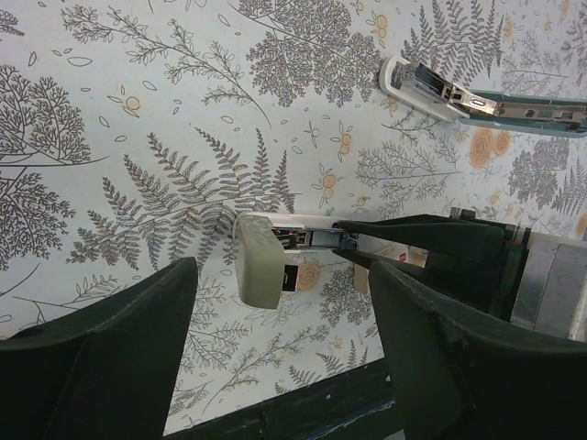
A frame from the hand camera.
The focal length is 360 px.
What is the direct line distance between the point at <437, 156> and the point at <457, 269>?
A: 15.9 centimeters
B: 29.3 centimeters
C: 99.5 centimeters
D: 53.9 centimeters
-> A
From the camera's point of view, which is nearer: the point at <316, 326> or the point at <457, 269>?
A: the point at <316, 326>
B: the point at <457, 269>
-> B
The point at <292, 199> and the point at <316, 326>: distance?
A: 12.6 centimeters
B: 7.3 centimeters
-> A
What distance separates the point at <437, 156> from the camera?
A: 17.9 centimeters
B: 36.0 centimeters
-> B
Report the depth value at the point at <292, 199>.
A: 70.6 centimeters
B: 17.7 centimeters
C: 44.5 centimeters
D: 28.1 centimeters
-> D
